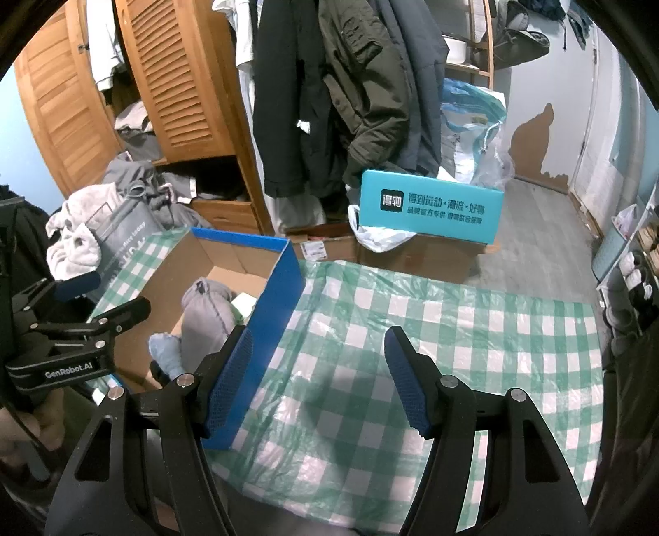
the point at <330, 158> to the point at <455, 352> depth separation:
0.273 m.
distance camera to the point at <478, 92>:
0.355 m.
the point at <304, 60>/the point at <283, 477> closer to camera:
The point at <283, 477>.
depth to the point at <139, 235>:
0.626 m.
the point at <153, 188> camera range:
0.862 m.
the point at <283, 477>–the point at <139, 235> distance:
0.728 m.
